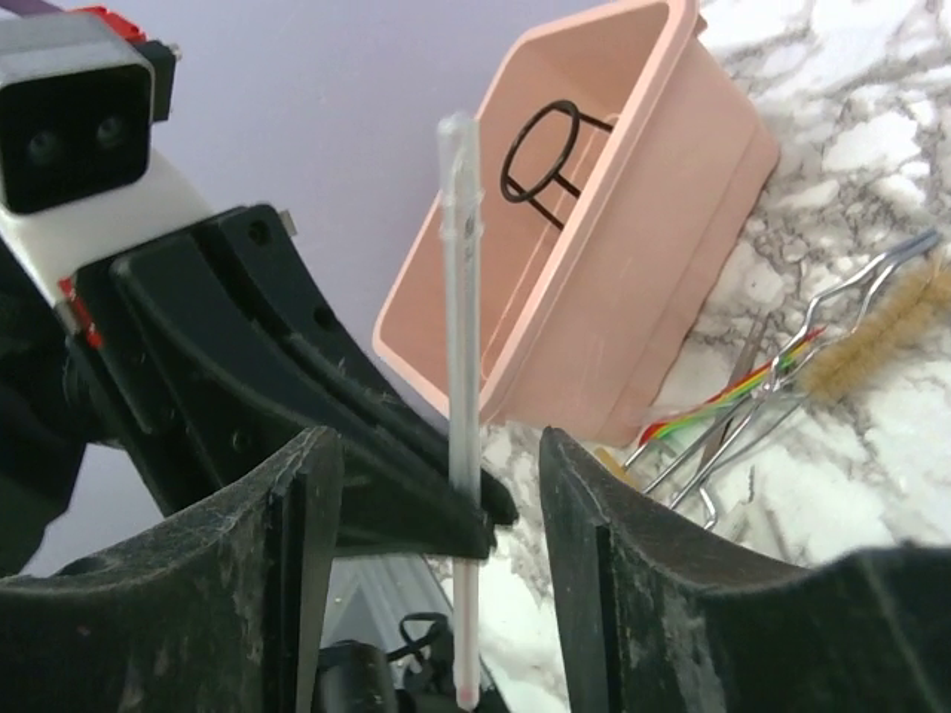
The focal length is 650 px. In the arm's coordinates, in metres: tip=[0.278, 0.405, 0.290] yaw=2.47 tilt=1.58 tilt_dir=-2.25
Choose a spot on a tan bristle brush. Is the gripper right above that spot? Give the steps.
Tan bristle brush: pixel (883, 320)
Spot straight below the gripper: (947, 655)
Gap right in the image ~ 0.049 m (measured parallel to the ground, though from here the point appears left of the landing spot)
Gap up in the image ~ 0.145 m
Image right, in the arm's axes = (cos(yaw), sin(yaw)) = (cos(2.47), sin(2.47)) = (-0.783, 0.622)
Image up, in the arm's axes = (-sin(yaw), cos(yaw)) = (-0.622, -0.783)
Move = gap right * image right + gap up * image up = 0.049 * (-0.783, 0.622) + 0.145 * (-0.622, -0.783) = (-0.129, -0.083) m
New position = tip + move = (0.278, 0.405) + (-0.129, -0.083) = (0.149, 0.322) m
Distance to move = sqrt((-0.129)**2 + (-0.083)**2) = 0.153 m
Lined up (within 0.02 m)? 0.153 >= 0.02, so no
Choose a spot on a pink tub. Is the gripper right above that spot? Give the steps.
Pink tub: pixel (629, 223)
Spot straight below the gripper: (947, 655)
Gap right in the image ~ -0.028 m
Gap up in the image ~ 0.240 m
Image right, in the arm's axes = (cos(yaw), sin(yaw)) = (cos(2.47), sin(2.47)) = (-0.783, 0.622)
Image up, in the arm's axes = (-sin(yaw), cos(yaw)) = (-0.622, -0.783)
Move = gap right * image right + gap up * image up = -0.028 * (-0.783, 0.622) + 0.240 * (-0.622, -0.783) = (-0.127, -0.205) m
New position = tip + move = (0.278, 0.405) + (-0.127, -0.205) = (0.151, 0.200) m
Distance to move = sqrt((-0.127)**2 + (-0.205)**2) = 0.241 m
Lined up (within 0.02 m)? 0.241 >= 0.02, so no
